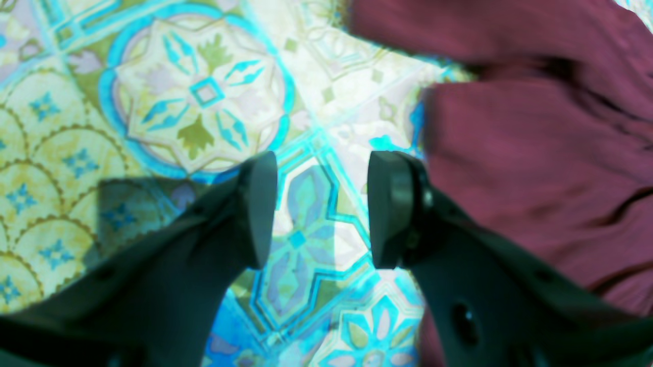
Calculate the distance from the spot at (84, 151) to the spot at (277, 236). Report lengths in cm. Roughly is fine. 10cm
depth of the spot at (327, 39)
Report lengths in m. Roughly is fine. 0.16m
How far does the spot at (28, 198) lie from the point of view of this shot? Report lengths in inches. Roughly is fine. 5in
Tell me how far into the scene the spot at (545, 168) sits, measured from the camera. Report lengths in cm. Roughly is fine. 20cm
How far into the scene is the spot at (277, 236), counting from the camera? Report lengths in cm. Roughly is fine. 15cm
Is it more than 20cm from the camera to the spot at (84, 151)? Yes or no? no
